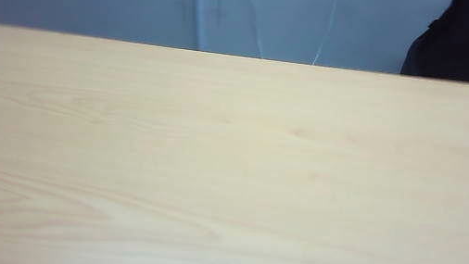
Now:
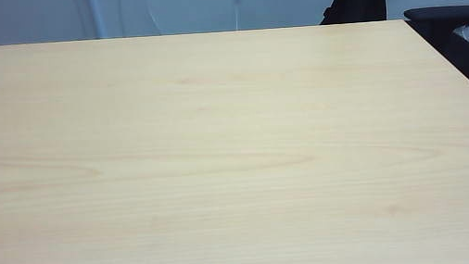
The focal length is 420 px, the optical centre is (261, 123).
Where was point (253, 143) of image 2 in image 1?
[367, 238]
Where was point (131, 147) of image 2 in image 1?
[248, 212]
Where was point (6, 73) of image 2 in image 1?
[133, 81]
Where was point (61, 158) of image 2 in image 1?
[185, 210]
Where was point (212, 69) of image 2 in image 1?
[326, 121]
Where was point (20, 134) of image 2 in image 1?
[148, 168]
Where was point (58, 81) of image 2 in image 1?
[180, 104]
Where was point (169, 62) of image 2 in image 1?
[283, 101]
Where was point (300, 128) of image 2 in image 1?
[416, 230]
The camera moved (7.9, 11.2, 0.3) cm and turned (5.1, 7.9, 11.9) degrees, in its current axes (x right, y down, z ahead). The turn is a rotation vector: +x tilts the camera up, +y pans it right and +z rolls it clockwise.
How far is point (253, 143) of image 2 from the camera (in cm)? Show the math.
Same point in image 1: (367, 238)
Lens distortion: small
With the camera's turn undone = (367, 238) rotated by (-5.1, -7.9, -11.9) degrees = (334, 256)
Parallax in y = 256 − 143 = 113 px
Pixels from centre = 256 − 123 = 133 px
Depth = (focal length × move down − pixels from centre × move ahead) ÷ parallax = (420 × 11.2 − 133 × 0.3) ÷ 113 = (4704 − 39.9) ÷ 113 = 4664.1 ÷ 113 = 41.3 cm
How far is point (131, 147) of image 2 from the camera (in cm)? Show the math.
Same point in image 1: (248, 212)
Lens distortion: small
With the camera's turn undone = (248, 212) rotated by (-5.1, -7.9, -11.9) degrees = (212, 260)
Parallax in y = 260 − 147 = 113 px
Pixels from centre = 260 − 123 = 137 px
Depth = (focal length × move down − pixels from centre × move ahead) ÷ parallax = (420 × 11.2 − 137 × 0.3) ÷ 113 = (4704 − 41.1) ÷ 113 = 4662.9 ÷ 113 = 41.3 cm
